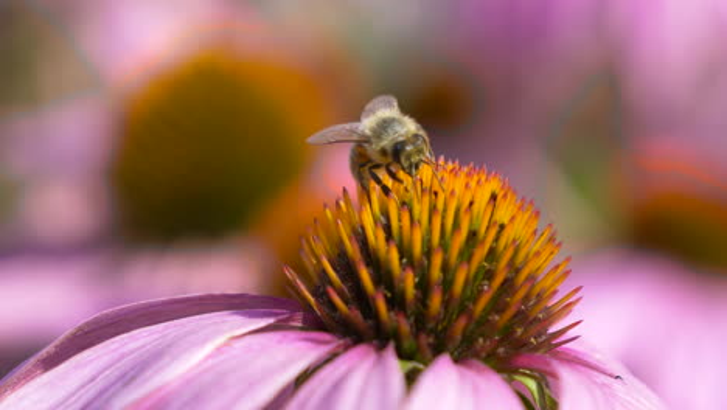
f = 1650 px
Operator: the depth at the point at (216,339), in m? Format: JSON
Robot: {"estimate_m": 0.145}
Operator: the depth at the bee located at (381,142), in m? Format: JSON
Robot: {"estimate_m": 0.170}
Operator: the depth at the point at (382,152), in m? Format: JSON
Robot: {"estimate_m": 0.170}
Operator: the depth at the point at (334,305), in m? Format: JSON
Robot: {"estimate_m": 0.158}
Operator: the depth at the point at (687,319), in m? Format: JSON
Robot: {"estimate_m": 0.254}
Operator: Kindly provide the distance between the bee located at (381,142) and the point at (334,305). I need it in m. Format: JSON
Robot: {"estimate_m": 0.021}
